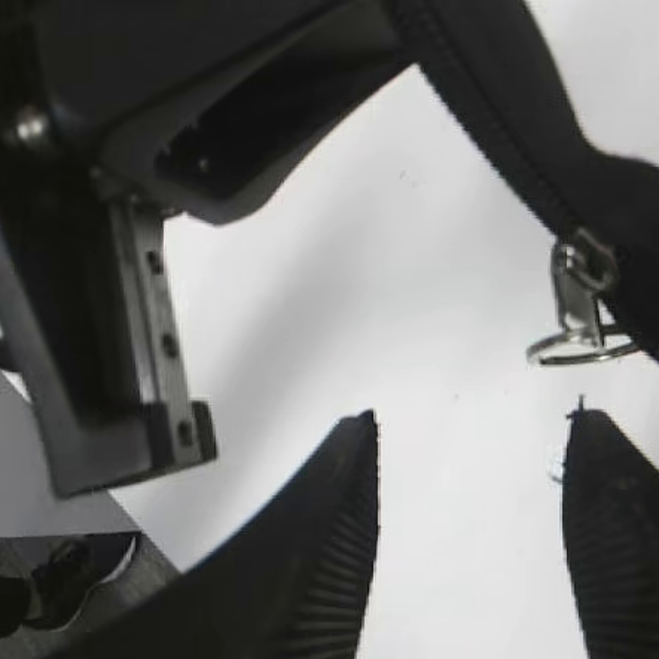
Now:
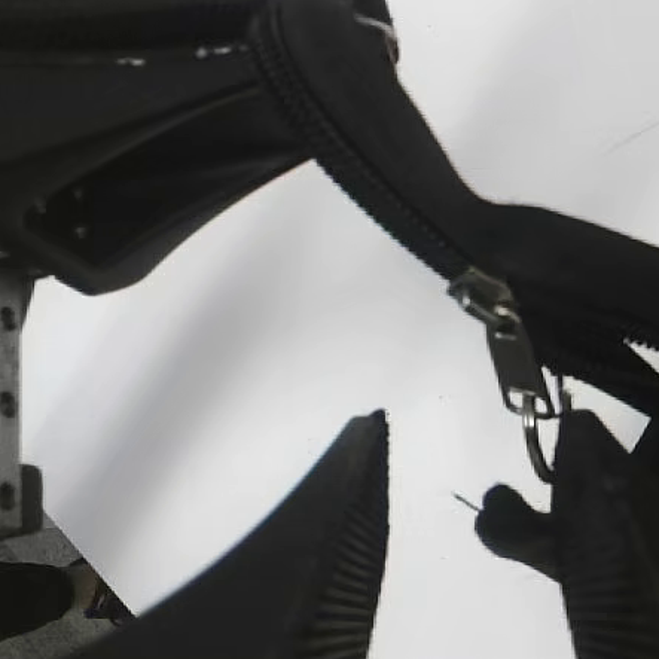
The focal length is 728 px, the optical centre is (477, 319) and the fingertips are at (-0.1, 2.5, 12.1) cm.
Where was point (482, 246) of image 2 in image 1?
[593, 205]
